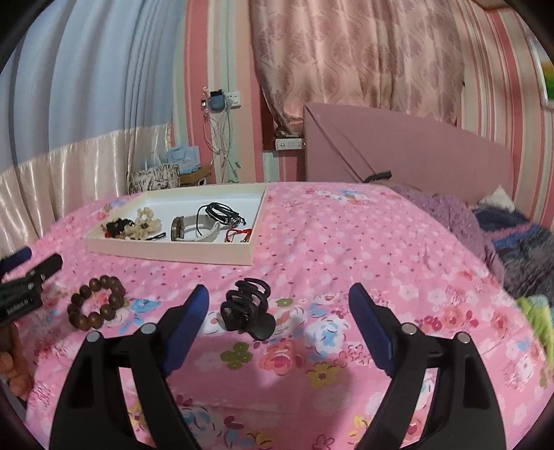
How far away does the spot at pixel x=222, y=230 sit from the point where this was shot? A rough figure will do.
From the lens, the spot at pixel x=222, y=230 is about 0.35 meters away.
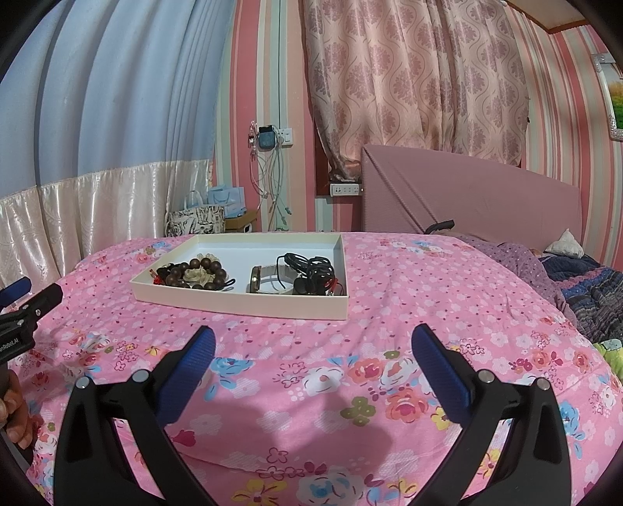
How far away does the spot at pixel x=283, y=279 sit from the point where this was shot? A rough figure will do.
From the lens, the spot at pixel x=283, y=279 is about 0.34 meters away.
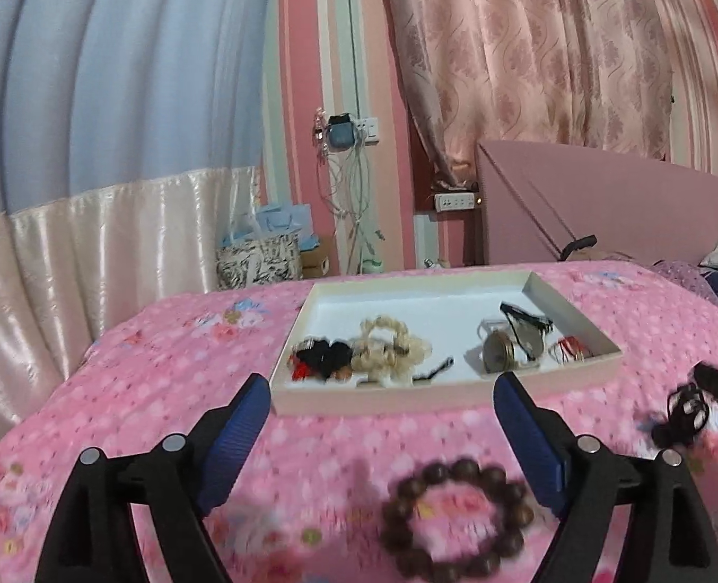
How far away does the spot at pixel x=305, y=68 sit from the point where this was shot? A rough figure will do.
From the lens, the spot at pixel x=305, y=68 is about 0.98 meters away.
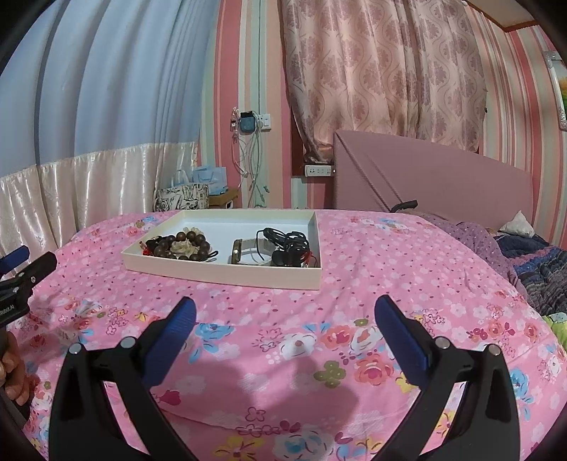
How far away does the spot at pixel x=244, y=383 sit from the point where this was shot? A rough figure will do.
From the lens, the spot at pixel x=244, y=383 is about 0.15 meters away.
